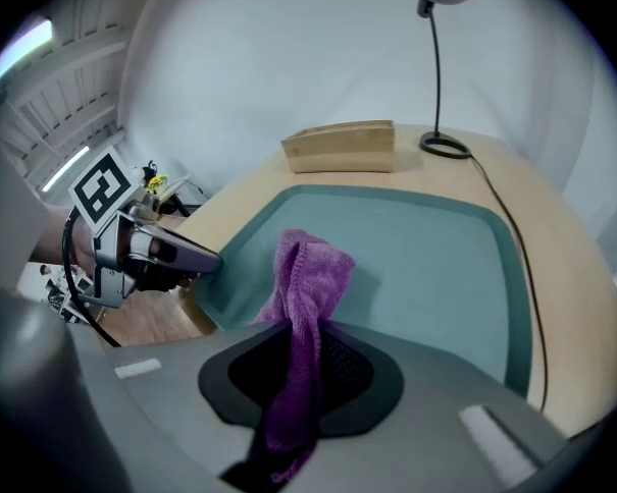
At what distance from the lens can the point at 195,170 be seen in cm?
146.7

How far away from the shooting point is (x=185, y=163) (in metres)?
1.44

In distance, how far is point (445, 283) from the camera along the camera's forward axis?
0.356ft

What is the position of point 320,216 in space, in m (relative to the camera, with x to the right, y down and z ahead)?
(0.017, -0.041, 0.204)

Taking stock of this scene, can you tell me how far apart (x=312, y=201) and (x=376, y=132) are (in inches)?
6.30

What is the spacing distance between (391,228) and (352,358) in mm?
144

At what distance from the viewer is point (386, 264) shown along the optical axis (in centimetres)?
13.7

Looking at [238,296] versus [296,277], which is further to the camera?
[238,296]

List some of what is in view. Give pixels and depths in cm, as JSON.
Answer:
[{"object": "teal tray", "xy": [431, 255], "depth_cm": 12.9}, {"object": "purple cloth", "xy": [307, 293], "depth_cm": 10.4}, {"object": "wooden block", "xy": [340, 146], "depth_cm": 24.9}]

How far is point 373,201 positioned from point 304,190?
11.7 centimetres

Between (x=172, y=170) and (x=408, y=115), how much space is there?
9.209 ft

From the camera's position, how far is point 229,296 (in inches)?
5.97

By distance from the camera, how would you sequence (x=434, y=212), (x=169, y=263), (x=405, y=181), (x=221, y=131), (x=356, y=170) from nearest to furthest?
(x=169, y=263) → (x=434, y=212) → (x=405, y=181) → (x=356, y=170) → (x=221, y=131)

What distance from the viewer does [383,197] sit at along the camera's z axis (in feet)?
0.64

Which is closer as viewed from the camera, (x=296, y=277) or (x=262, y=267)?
(x=296, y=277)

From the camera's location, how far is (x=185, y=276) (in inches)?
6.43

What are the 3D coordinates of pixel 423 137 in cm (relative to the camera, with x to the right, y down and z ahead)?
(33.6, -31.8, 32.6)

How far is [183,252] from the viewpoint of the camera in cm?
13.6
